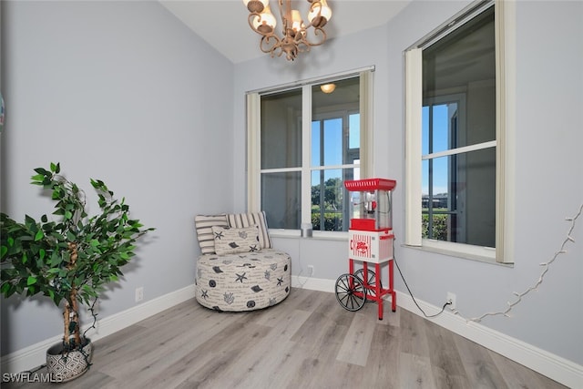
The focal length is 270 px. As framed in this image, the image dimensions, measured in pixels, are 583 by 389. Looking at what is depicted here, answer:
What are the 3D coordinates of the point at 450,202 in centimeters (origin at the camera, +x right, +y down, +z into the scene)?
(144, 7, 242)

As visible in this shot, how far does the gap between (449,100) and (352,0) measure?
1.32m

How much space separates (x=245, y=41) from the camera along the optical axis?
3207 millimetres

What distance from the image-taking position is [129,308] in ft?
7.47

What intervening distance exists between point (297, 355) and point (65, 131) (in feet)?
7.35

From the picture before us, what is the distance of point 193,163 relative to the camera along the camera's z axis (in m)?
2.97

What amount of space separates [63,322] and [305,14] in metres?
3.32

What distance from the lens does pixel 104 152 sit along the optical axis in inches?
83.4

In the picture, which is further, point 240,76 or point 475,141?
point 240,76

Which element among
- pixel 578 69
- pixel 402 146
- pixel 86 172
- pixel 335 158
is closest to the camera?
pixel 578 69

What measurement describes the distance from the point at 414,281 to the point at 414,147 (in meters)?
1.30

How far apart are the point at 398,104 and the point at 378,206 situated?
1.06m

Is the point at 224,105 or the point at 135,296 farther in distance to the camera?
the point at 224,105

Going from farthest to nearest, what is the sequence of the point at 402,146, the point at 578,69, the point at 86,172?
the point at 402,146 → the point at 86,172 → the point at 578,69

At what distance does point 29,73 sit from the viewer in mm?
1688

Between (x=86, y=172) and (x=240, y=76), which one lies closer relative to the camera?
(x=86, y=172)

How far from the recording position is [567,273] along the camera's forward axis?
1.55 metres

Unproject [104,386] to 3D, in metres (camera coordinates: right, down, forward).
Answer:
(-1.06, 1.09, 1.51)

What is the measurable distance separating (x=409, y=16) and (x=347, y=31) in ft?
2.22

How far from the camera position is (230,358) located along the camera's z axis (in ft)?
5.87

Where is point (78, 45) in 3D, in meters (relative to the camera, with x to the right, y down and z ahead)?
(-1.56, -1.09, 1.95)

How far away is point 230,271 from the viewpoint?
2.47m

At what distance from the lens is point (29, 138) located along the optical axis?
1687 millimetres
